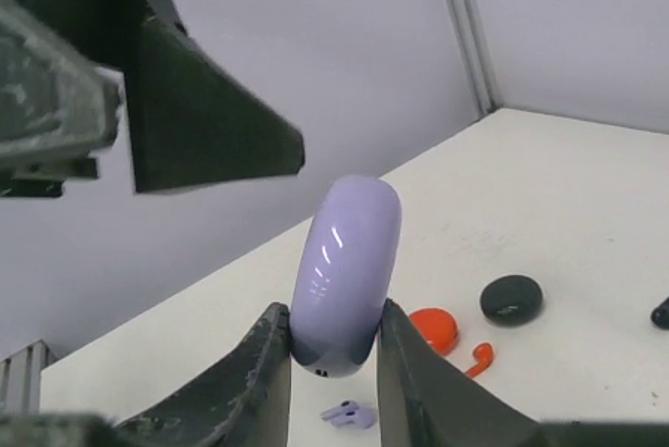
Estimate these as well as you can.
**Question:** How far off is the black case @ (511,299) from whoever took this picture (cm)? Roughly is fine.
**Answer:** 45 cm.

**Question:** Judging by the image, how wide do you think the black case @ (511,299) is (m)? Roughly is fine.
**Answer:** 0.05 m.

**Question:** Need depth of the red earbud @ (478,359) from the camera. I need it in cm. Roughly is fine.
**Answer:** 43 cm.

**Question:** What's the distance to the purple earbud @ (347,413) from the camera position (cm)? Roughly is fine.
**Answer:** 43 cm.

